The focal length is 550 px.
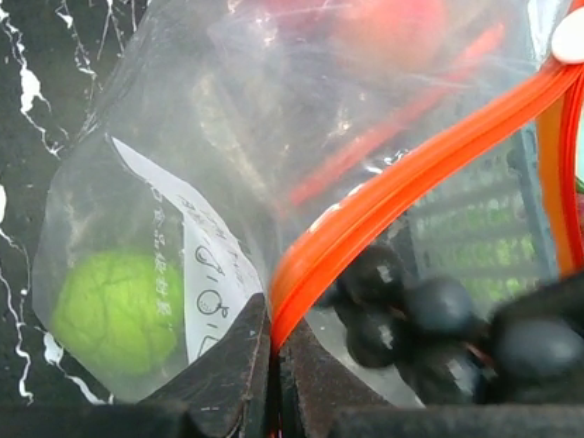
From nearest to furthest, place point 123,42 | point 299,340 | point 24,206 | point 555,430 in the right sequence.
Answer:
point 555,430 < point 299,340 < point 24,206 < point 123,42

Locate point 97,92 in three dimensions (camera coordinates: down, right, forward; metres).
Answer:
(-0.082, -0.127, 0.359)

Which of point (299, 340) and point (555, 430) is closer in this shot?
point (555, 430)

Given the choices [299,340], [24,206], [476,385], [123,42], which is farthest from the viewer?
[123,42]

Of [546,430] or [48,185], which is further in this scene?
[48,185]

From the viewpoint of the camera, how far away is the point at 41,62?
0.35 m

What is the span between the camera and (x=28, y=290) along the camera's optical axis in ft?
1.08

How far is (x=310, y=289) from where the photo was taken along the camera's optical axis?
4.68 inches

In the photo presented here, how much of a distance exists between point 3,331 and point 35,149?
0.11m

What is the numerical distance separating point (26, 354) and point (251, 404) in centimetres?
29.7

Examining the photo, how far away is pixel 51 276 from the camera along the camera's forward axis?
1.063 ft

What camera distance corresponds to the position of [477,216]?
12.60 inches

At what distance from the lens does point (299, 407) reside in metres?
0.08

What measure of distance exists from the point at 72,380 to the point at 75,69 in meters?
0.20

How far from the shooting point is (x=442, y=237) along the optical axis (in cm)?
36.3

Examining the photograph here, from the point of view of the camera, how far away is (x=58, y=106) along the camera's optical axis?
1.149 ft

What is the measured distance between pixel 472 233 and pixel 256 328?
9.57 inches

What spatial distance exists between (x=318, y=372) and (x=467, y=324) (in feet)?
0.24

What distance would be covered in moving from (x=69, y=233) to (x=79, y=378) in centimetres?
9.0

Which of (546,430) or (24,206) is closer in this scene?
(546,430)

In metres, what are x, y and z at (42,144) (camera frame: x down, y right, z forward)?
(-0.047, -0.157, 0.344)

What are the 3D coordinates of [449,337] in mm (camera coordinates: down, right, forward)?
(32, 43, 149)

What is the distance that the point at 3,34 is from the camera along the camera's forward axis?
0.34 metres
